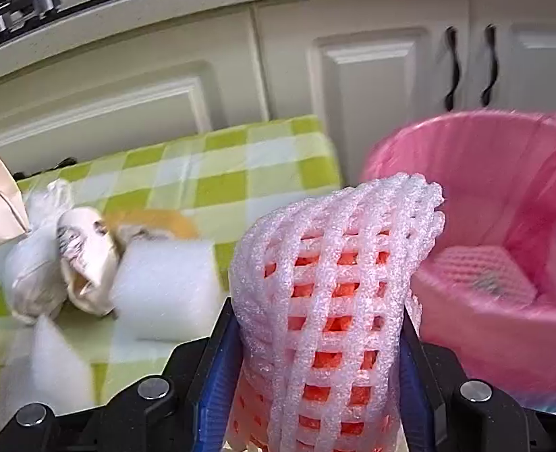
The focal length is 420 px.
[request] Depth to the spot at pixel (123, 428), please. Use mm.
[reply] 68 millimeters.
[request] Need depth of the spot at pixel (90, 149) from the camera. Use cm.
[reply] 57.2 centimeters.
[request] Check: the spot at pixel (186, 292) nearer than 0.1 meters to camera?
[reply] No.
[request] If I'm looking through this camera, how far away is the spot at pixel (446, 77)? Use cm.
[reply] 53.8 centimeters.
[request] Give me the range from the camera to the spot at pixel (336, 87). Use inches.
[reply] 21.4 inches.
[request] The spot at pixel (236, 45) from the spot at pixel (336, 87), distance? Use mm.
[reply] 148 millimeters.
